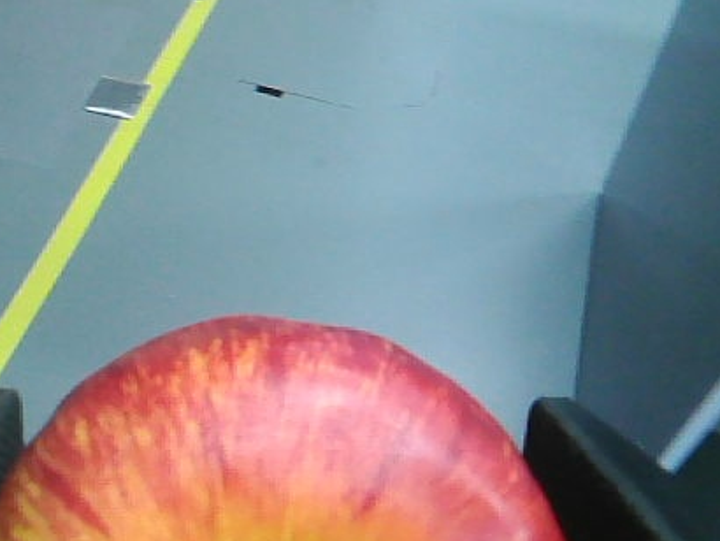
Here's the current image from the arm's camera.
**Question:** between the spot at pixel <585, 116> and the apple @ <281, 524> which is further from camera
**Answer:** The spot at pixel <585, 116>.

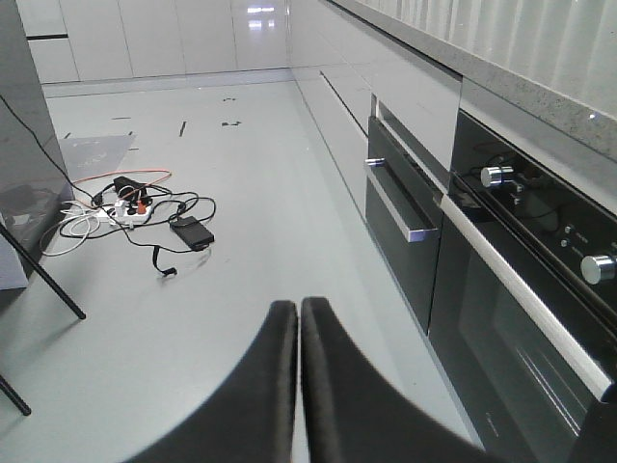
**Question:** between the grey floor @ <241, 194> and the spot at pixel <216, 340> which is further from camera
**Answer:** The grey floor @ <241, 194>.

